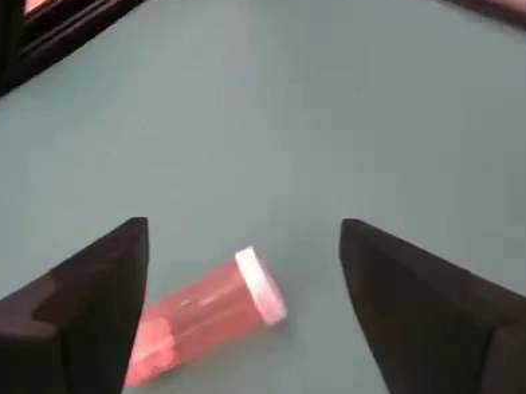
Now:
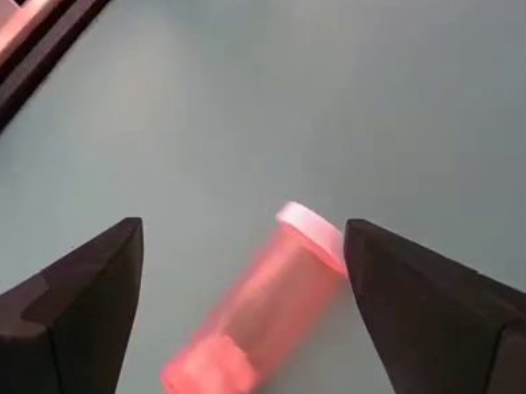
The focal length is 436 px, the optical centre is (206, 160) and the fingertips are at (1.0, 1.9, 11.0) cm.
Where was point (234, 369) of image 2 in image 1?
[160, 348]
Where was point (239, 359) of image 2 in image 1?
[167, 343]
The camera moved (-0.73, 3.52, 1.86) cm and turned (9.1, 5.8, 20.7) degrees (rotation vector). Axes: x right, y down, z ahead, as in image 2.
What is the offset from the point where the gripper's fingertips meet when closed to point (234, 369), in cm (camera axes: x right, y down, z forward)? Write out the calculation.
In image 1: (160, 348)
Lens distortion: small
Corrected for the turn = (160, 348) rotated by (-9.1, -5.8, -20.7) degrees = (200, 451)
Parallax in y = 451 − 369 = 82 px
Pixels from centre = 451 − 160 = 291 px
Depth = (focal length × move down − pixels from centre × move ahead) / parallax = (436 × 3.52 − 291 × 1.86) / 82 = (1534.72 − 541.26) / 82 = 993.46 / 82 = 12.1 cm
Right of the camera = (x − centre x) × depth / focal length = (234 − 206) × 12.1 / 436 = 0.8 cm
Down from the camera = (y − centre y) × depth / focal length = (369 − 160) × 12.1 / 436 = 5.8 cm
From the fingertips = (right, down, depth) − fingertips = (0.8, 5.8, 12.1) − (1.0, 1.9, 11.0) = (-0.2, 3.9, 1.1) cm
If I closed now, would that point be between the fingertips? no
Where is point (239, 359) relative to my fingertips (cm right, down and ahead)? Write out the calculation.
In image 1: (167, 343)
Lens distortion: small
Corrected for the turn = (167, 343) rotated by (-9.1, -5.8, -20.7) degrees = (205, 442)
Parallax in y = 442 − 359 = 83 px
Pixels from centre = 442 − 160 = 282 px
Depth = (focal length × move down − pixels from centre × move ahead) / parallax = (436 × 3.52 − 282 × 1.86) / 83 = (1534.72 − 524.52) / 83 = 1010.2 / 83 = 12.2 cm
Right of the camera = (x − centre x) × depth / focal length = (239 − 206) × 12.2 / 436 = 0.9 cm
Down from the camera = (y − centre y) × depth / focal length = (359 − 160) × 12.2 / 436 = 5.6 cm
From the fingertips = (right, down, depth) − fingertips = (0.9, 5.6, 12.2) − (1.0, 1.9, 11.0) = (-0.1, 3.7, 1.2) cm
If I closed now, would that point be between the fingertips? no
